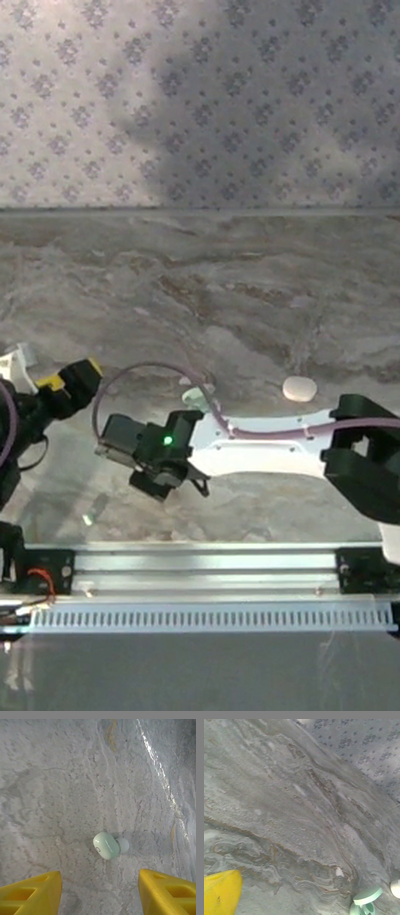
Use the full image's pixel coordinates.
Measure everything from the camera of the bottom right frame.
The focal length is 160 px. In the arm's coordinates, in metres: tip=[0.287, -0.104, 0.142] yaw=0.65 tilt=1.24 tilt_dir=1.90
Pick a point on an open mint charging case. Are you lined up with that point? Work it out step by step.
Open mint charging case: pixel (365, 901)
Spot straight below the gripper: (239, 906)
Offset right in the picture ≈ 0.170 m
Offset up in the picture ≈ 0.020 m
Picture right, in the arm's axes = (cos(yaw), sin(yaw)) = (cos(0.65), sin(0.65)) = (0.796, 0.605)
Picture up, in the arm's axes = (-sin(yaw), cos(yaw)) = (-0.605, 0.796)
Move = offset right × picture right + offset up × picture up = 0.170 × (0.796, 0.605) + 0.020 × (-0.605, 0.796) = (0.123, 0.119) m
Goal = tip + move = (0.287, -0.104) + (0.123, 0.119) = (0.410, 0.015) m
Length of the move = √(0.123² + 0.119²) = 0.171 m
Lined up (within 0.02 m)? 0.171 ≥ 0.02, so no
